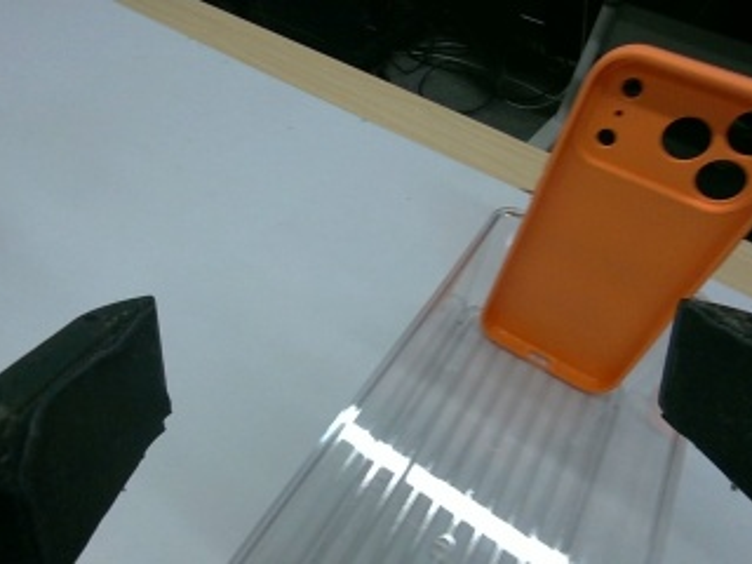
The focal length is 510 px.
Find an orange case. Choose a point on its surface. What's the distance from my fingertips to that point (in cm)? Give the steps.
Where the fingertips would meet: at (406, 311), depth ≈ 11.2 cm
Orange case: at (638, 219), depth ≈ 20.4 cm
Forward = object depth - fingertip depth = 20.4 - 11.2 = 9.2 cm
Right of the fingertips ≈ 10.1 cm
Down from the fingertips ≈ -3.1 cm
Distance = sqrt(forward^2 + right^2 + down^2) = sqrt(9.2^2 + 10.1^2 + (-3.1)^2) = 14.0 cm
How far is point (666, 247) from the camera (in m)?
0.204
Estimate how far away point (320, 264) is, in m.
0.307
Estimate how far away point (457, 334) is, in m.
0.280
